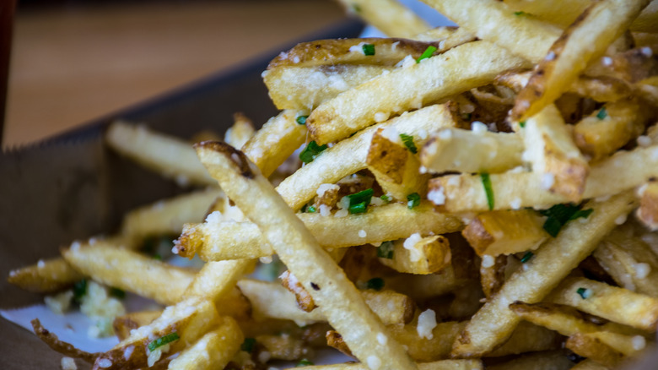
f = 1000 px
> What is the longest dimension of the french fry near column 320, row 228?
7.8 centimeters
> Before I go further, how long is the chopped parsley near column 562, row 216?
1.4 centimeters
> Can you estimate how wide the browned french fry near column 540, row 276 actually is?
1.0 centimeters
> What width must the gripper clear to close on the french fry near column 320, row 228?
0.9 centimeters
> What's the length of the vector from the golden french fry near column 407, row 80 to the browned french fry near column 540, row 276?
6.4 centimeters
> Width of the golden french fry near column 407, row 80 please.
1.1 centimeters
